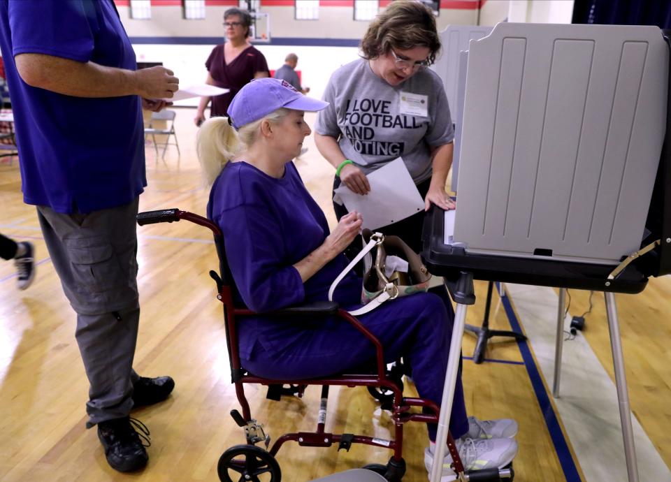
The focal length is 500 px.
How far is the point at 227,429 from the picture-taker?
1.72 m

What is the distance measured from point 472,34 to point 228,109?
6.96ft

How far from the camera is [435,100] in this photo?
5.62 feet

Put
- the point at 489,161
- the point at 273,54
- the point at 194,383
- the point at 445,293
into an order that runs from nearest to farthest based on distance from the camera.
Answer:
the point at 489,161 < the point at 445,293 < the point at 194,383 < the point at 273,54

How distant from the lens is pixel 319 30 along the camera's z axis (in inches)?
536

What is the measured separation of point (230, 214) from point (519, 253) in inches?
25.8

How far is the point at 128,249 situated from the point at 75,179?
0.28 meters

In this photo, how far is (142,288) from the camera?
2809mm

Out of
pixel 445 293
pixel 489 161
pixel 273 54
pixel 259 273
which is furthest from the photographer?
pixel 273 54

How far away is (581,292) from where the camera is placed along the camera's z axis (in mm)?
2857

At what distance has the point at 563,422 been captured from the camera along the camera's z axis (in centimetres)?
178

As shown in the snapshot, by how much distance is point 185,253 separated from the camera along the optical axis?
339 centimetres

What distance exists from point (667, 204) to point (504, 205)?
285mm

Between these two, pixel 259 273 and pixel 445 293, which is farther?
pixel 445 293

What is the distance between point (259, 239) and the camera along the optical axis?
1.20 meters

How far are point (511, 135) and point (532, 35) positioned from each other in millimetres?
175

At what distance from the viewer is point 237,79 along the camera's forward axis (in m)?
3.62

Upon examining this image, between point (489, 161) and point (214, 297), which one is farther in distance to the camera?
point (214, 297)

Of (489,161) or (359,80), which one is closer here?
(489,161)

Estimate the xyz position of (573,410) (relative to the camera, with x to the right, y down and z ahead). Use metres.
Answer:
(0.87, 0.62, 1.84)

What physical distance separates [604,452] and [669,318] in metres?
1.22

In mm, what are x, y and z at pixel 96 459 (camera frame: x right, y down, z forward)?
(-749, 688, 1578)

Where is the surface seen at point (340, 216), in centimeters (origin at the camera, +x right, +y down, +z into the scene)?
(2, -9, 187)
